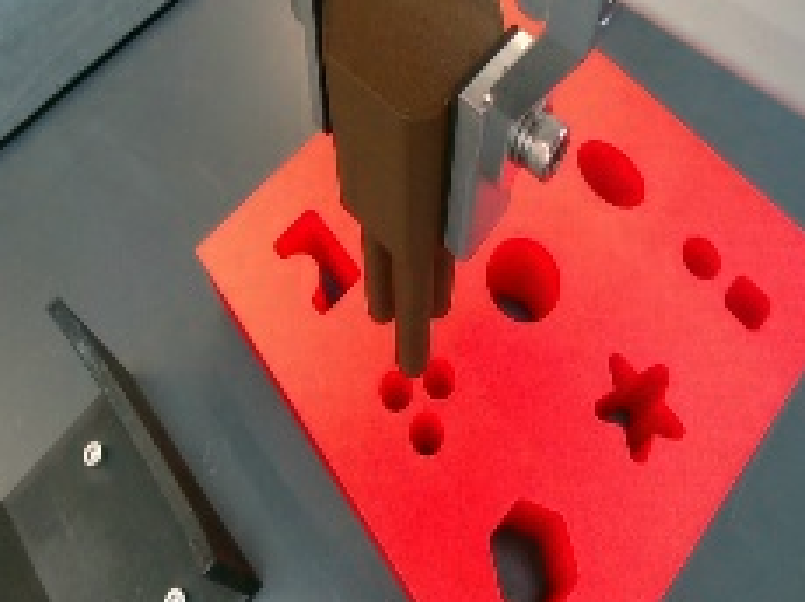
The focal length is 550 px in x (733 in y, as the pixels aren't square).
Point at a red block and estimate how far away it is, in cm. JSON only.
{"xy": [666, 313], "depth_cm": 25.2}
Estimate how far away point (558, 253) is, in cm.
26.5
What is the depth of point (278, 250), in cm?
27.8
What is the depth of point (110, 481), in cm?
27.7
